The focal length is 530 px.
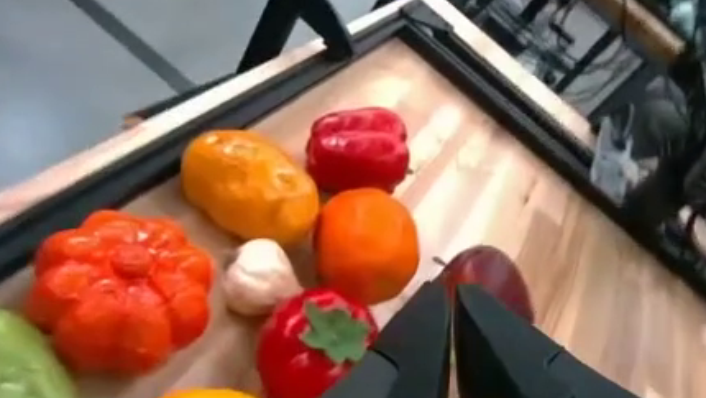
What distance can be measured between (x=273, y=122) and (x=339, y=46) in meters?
0.118

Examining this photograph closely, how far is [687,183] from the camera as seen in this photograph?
0.410 m

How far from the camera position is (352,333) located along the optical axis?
0.910 ft

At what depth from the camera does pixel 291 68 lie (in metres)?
0.478

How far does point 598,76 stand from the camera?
2.621 meters

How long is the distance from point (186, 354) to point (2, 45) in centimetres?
152.9

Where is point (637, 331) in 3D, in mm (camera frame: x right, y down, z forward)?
(285, 132, 500)

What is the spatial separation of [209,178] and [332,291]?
10.6 cm

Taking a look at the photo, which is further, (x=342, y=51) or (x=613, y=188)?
(x=613, y=188)

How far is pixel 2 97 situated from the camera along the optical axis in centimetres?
139.7

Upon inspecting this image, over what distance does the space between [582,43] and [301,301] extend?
10.281 ft

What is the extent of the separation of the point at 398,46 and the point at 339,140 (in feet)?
0.881

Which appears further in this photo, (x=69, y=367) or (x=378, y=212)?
(x=378, y=212)

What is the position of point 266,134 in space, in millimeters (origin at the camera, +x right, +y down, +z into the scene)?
(-67, -51, 431)

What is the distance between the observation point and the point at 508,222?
509 millimetres

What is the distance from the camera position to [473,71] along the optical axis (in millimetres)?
653

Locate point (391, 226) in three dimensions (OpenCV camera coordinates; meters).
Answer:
(0.025, 0.017, 0.333)

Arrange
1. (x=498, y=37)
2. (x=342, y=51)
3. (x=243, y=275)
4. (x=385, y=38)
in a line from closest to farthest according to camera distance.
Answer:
(x=243, y=275)
(x=342, y=51)
(x=385, y=38)
(x=498, y=37)

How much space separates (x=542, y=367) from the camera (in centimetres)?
6.6

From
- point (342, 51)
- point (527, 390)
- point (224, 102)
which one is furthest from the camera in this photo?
point (342, 51)

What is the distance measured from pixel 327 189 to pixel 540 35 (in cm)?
263.5

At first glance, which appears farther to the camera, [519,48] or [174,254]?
[519,48]

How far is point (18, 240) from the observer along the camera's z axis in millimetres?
286
